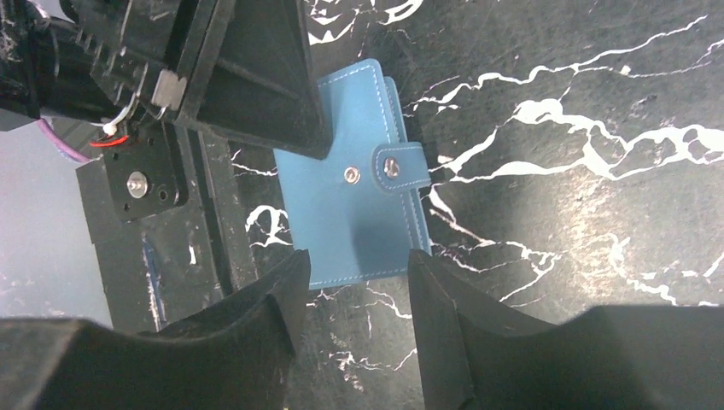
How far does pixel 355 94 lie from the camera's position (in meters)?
0.18

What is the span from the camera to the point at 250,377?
0.07 meters

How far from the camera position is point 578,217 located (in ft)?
0.56

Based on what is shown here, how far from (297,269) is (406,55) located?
0.14m

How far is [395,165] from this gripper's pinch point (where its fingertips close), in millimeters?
48

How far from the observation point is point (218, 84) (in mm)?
125

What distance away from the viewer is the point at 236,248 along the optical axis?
25.4cm

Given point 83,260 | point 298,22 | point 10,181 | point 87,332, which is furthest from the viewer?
point 10,181

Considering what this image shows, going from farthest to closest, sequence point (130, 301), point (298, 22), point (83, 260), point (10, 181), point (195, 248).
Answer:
point (10, 181)
point (83, 260)
point (130, 301)
point (195, 248)
point (298, 22)

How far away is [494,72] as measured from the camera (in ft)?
0.60

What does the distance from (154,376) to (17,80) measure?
222mm

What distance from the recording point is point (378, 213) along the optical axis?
0.18 meters

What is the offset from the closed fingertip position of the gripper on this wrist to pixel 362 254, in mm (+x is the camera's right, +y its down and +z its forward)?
(8, 4, 32)

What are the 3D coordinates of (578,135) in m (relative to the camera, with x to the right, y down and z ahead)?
(0.100, -0.034, 0.170)

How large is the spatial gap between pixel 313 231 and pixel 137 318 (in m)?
0.20

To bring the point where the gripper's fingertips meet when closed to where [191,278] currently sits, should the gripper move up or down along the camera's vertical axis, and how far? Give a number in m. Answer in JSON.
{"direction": "down", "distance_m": 0.034}

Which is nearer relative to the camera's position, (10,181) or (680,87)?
(680,87)

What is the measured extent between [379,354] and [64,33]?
0.27 meters

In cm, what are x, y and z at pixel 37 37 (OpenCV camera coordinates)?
(-18.6, -9.9, 21.0)

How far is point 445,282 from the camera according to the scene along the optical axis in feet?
0.33

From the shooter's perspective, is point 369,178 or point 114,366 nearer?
point 114,366

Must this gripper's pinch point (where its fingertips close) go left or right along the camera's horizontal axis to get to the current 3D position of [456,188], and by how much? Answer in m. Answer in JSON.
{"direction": "right", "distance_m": 0.057}

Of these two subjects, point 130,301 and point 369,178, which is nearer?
point 369,178

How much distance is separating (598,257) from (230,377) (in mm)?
171

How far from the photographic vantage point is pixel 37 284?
34.1 cm

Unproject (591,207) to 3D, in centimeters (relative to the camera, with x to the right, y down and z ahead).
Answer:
(10.6, 0.0, 17.0)

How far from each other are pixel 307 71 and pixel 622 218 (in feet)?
0.50
